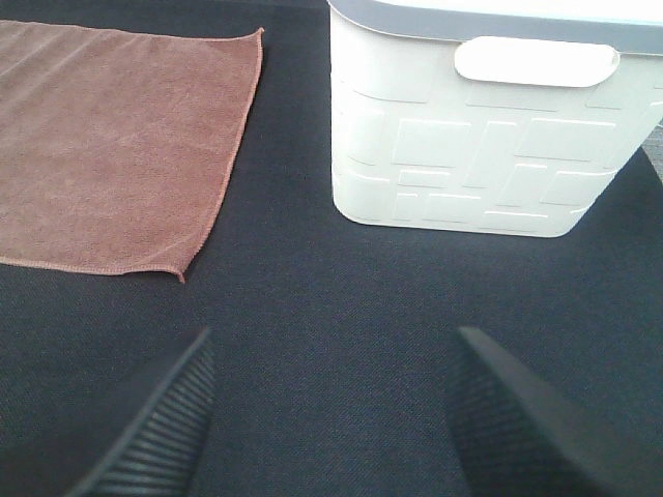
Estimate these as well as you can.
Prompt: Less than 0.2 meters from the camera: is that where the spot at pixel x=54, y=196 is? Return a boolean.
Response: false

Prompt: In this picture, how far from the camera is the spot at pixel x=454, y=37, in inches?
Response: 11.2

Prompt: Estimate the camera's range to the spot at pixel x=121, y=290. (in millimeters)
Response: 402

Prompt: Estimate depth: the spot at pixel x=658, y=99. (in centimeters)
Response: 32.0

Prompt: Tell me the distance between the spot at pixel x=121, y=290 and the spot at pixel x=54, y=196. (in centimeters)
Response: 12.4

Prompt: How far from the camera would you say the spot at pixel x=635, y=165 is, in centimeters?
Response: 52.1

